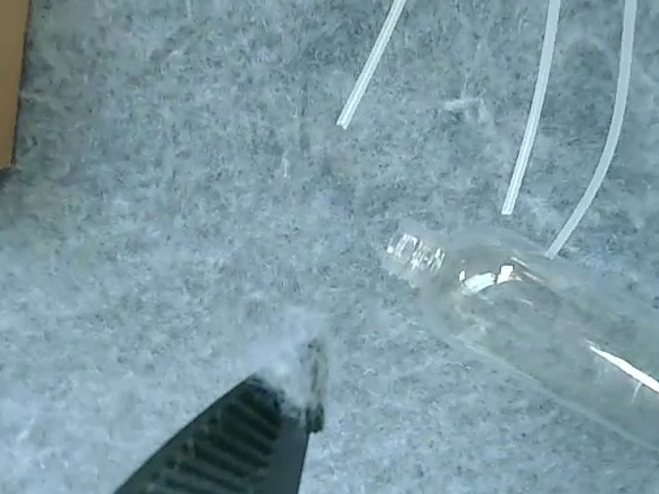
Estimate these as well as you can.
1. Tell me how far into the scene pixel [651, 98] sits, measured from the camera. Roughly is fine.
7 in
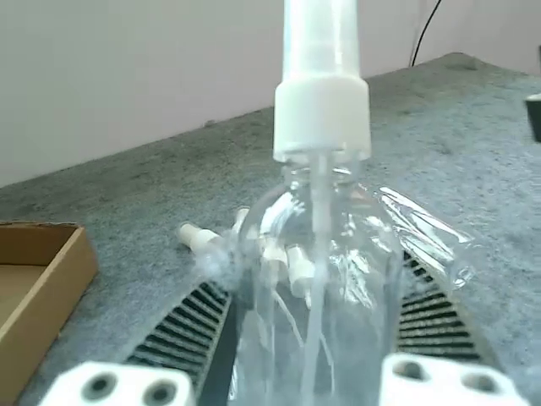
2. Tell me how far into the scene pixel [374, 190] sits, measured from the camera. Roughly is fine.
14 in
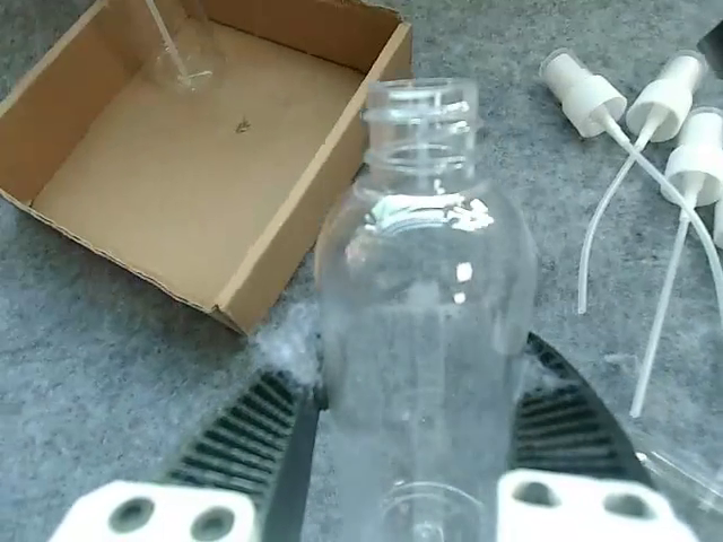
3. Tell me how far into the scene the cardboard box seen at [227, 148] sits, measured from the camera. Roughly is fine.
10 in
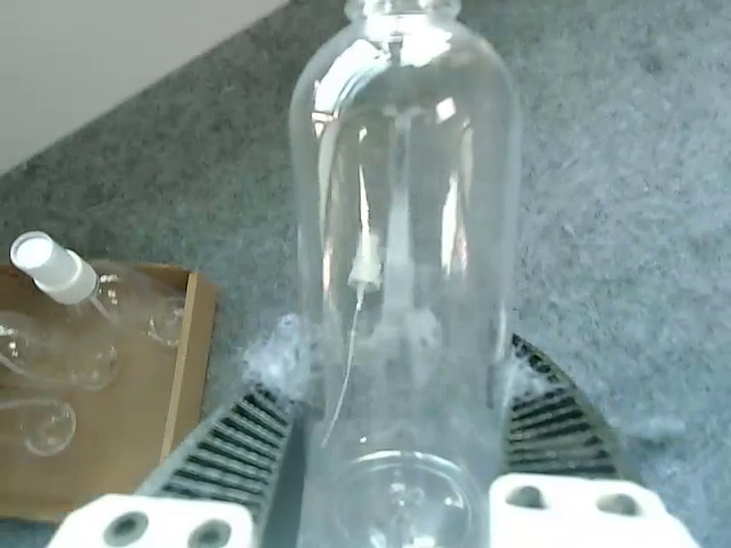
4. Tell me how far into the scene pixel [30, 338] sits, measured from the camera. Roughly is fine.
14 in
